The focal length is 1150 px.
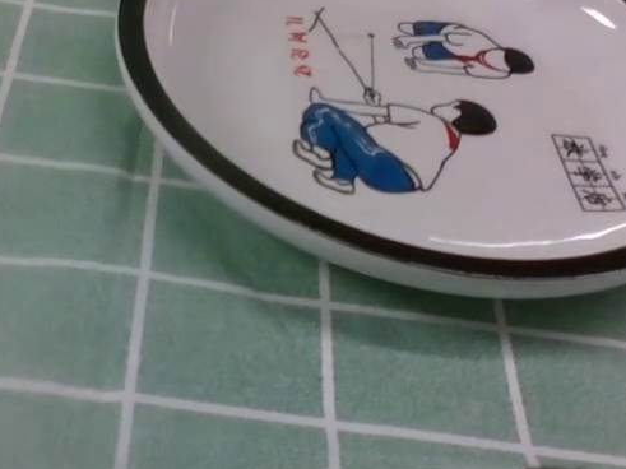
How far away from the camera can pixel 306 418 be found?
276 mm

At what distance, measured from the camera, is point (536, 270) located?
30.1 cm

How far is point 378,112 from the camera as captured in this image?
362mm

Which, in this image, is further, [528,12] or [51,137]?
[528,12]

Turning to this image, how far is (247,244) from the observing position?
0.316m

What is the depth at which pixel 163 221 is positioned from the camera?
315 mm

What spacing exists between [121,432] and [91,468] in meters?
0.012

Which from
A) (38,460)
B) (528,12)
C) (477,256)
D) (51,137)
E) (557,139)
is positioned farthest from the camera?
(528,12)

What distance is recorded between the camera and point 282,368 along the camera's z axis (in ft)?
0.939

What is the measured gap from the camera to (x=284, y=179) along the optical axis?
0.329 metres

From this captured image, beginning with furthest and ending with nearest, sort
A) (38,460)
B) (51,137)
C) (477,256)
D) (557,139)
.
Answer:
(557,139) > (51,137) > (477,256) > (38,460)

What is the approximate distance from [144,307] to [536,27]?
19.5 cm

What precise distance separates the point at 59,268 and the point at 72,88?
77 mm

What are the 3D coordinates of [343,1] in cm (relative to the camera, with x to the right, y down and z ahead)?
(1.1, -8.1, 40.3)

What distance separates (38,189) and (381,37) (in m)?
0.137

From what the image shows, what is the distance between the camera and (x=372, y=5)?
0.404 metres

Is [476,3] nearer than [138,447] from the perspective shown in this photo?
No

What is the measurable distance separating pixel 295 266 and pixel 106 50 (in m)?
0.106

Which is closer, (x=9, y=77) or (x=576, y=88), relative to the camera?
(x=9, y=77)

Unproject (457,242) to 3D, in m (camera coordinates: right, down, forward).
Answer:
(0.040, 0.002, 0.325)

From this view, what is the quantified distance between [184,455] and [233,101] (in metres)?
0.127

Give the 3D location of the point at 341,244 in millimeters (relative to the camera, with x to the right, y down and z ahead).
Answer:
(7, 2, 290)

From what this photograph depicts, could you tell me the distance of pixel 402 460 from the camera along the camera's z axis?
27.3cm
